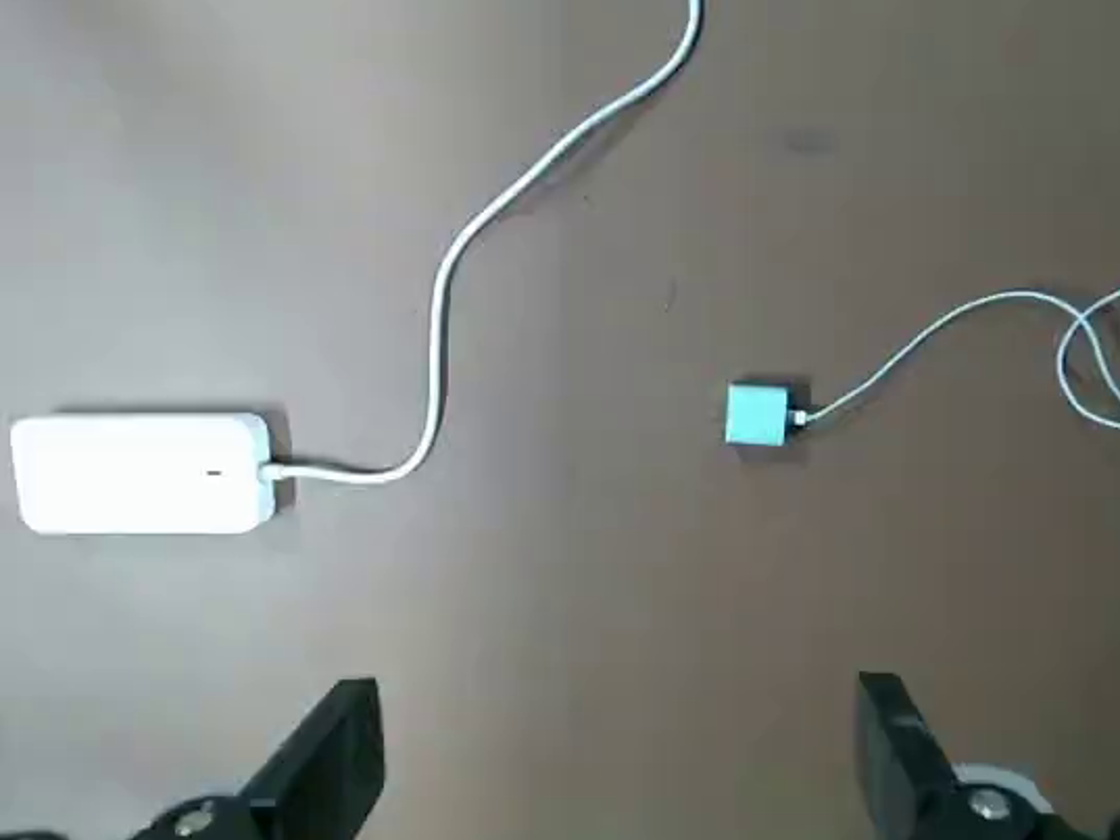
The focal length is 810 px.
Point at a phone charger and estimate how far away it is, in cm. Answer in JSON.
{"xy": [99, 474], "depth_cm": 60.3}
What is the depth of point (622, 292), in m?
0.604
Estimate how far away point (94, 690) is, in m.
0.662
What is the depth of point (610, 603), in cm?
64.3
